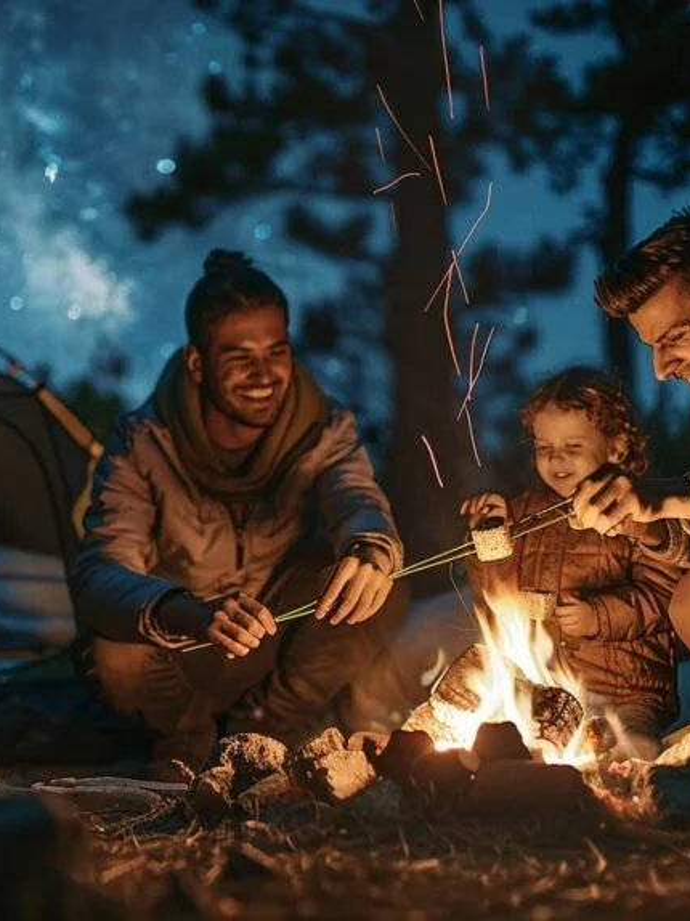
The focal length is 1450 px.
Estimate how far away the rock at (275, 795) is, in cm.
320.9
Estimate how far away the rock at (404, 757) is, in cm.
320.3
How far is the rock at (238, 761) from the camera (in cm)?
333.8
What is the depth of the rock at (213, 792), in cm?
324.0
